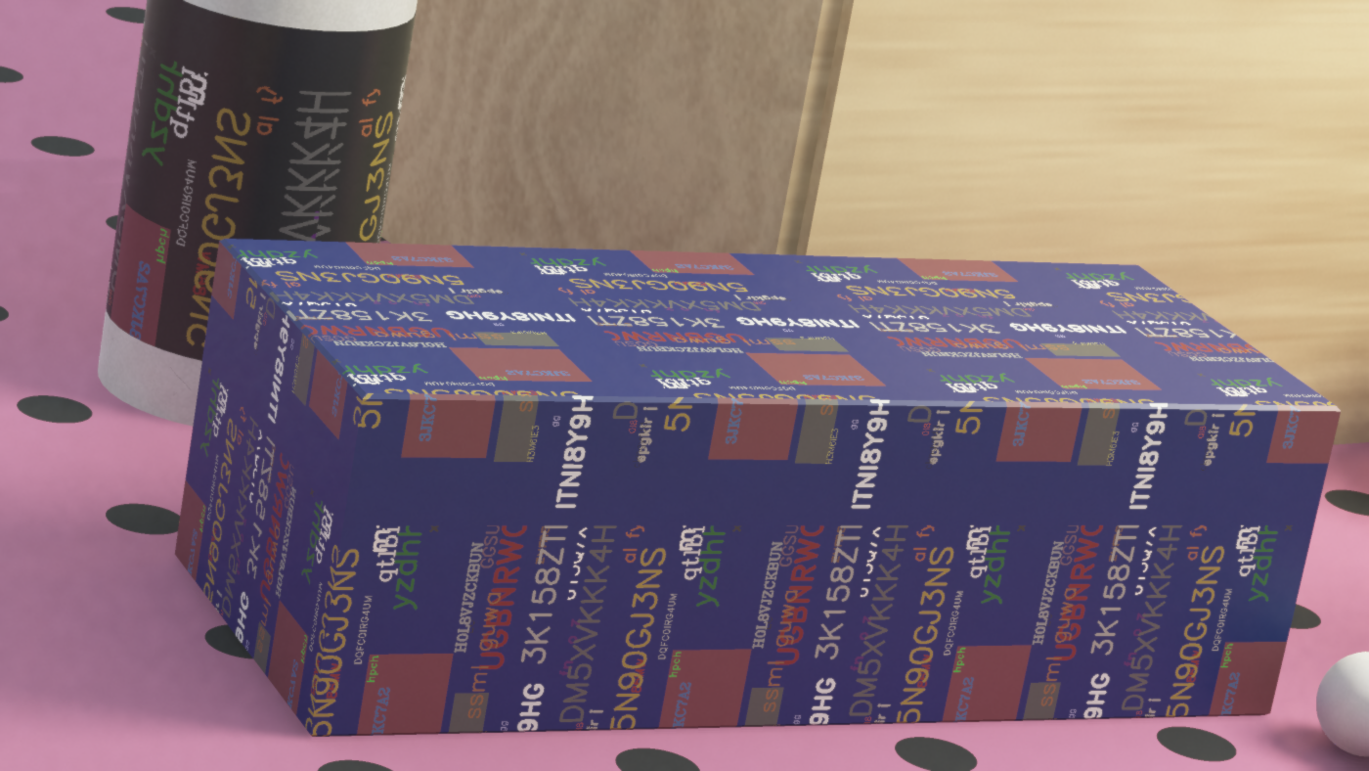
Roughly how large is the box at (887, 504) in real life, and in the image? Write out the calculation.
True span ≈ 22.4 cm
Edge pixels: (185, 485), (1316, 517)
Span in the image = √((1316 − 185)² + (517 − 485)²) = 1131 px
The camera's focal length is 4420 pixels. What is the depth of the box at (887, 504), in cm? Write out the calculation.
Depth = focal length × true span ÷ span in the image = 4420 × 22.4 ÷ 1131 = 87.5 cm
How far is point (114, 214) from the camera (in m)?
1.07
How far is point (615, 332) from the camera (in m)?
0.84
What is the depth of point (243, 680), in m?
0.82
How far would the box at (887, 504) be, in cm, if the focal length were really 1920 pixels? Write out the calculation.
Depth = focal length × true span ÷ span in the image = 1920 × 22.4 ÷ 1131 = 38.0 cm
